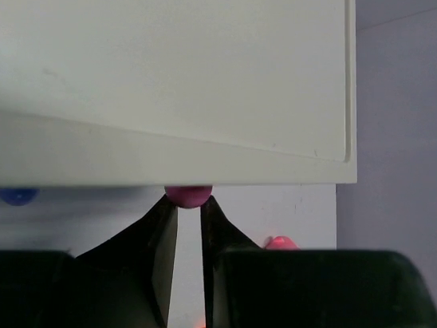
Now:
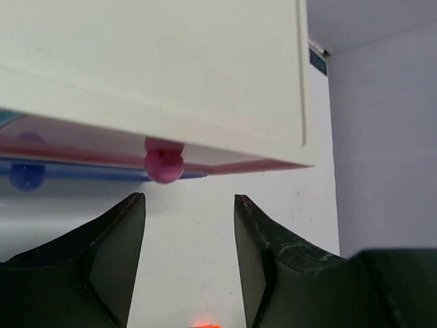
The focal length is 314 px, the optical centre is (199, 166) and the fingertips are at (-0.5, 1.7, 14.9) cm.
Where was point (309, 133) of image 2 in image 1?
[352, 150]
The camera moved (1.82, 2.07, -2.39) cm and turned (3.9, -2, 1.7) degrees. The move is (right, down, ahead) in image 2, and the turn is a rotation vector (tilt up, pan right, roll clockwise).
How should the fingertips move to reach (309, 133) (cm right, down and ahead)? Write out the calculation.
In image 1: (352, 150)
Lens distortion: small
Without the rotation = (352, 150) rotated by (-3.9, 2, -1.7) degrees = (365, 167)
Disparity in x = 365 − 309 = 56 px
Pixels from centre = 365 − 199 = 166 px
Depth = (focal length × move right − pixels from centre × move ahead) / disparity = (314 × 1.82 − 166 × (-2.39)) / 56 = (571.48 − (-396.74)) / 56 = 968.22 / 56 = 17.3 cm
Right of the camera = (x − centre x) × depth / focal length = (309 − 199) × 17.3 / 314 = 6.1 cm
Down from the camera = (y − centre y) × depth / focal length = (133 − 166) × 17.3 / 314 = -1.8 cm
Offset = (right, down, depth) − fingertips = (6.1, -1.8, 17.3) − (-0.5, 1.7, 14.9) = (6.6, -3.5, 2.4) cm
Would the fingertips close on that exact spot? no
